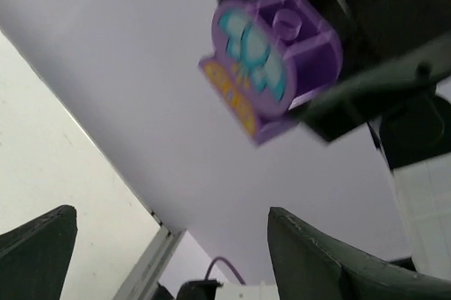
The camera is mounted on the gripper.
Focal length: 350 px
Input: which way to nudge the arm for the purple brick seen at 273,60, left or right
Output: That's right.
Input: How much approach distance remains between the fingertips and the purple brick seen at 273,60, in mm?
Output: Roughly 59mm ahead of the tips.
